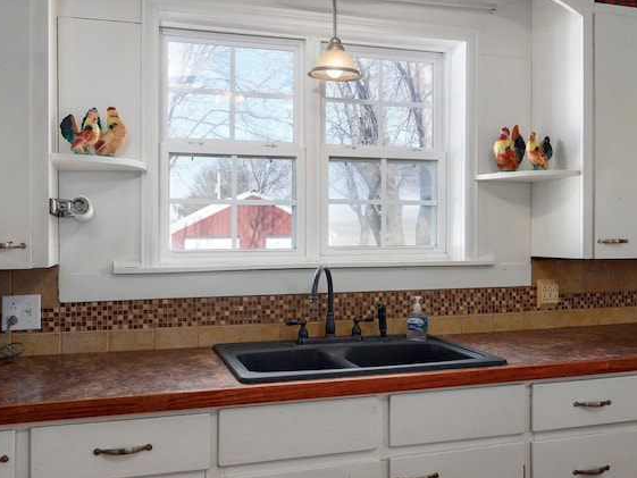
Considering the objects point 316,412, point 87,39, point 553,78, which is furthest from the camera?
point 553,78

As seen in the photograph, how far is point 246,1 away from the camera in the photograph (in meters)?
2.29

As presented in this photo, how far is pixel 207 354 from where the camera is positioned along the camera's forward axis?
6.85 ft

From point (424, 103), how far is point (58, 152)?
1536 millimetres

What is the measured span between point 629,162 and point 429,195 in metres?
0.82

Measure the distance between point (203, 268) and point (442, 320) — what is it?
40.9 inches

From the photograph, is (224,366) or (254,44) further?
(254,44)

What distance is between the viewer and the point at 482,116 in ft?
8.43

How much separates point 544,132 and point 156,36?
167 cm

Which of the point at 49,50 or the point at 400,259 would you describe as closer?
the point at 49,50

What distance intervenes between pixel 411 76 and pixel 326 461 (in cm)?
170

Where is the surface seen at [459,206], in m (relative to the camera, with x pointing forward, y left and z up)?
(2.59, -0.62, 0.15)

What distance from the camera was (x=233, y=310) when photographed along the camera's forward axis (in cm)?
228

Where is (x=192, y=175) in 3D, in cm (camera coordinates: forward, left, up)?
(235, 51, 25)

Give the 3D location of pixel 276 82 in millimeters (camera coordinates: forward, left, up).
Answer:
(2444, 175, 653)

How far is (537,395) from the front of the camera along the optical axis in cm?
192

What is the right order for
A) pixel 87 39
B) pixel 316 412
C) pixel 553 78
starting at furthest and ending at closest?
1. pixel 553 78
2. pixel 87 39
3. pixel 316 412

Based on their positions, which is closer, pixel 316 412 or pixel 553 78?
pixel 316 412

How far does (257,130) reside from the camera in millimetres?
2415

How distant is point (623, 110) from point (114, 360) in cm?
220

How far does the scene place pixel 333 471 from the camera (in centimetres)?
171

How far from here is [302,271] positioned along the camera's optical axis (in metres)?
2.36

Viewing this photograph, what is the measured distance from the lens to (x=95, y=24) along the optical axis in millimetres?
2137
